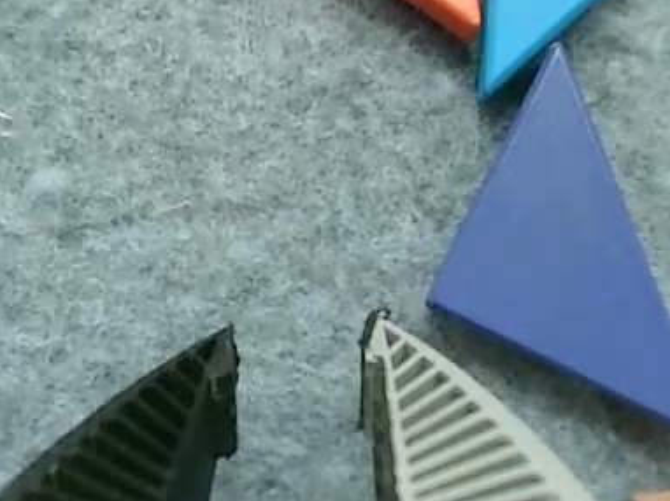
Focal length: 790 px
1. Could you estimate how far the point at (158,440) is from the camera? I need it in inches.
4.0 inches from the camera.
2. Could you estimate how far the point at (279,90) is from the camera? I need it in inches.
5.6 inches from the camera.
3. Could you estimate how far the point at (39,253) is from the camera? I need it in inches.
5.6 inches from the camera.
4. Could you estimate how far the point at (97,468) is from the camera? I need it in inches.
3.7 inches from the camera.
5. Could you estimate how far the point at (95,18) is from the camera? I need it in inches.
5.7 inches from the camera.
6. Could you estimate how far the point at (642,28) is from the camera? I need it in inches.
5.5 inches from the camera.
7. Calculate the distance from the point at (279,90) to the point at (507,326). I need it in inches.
Roughly 2.2 inches in a straight line.
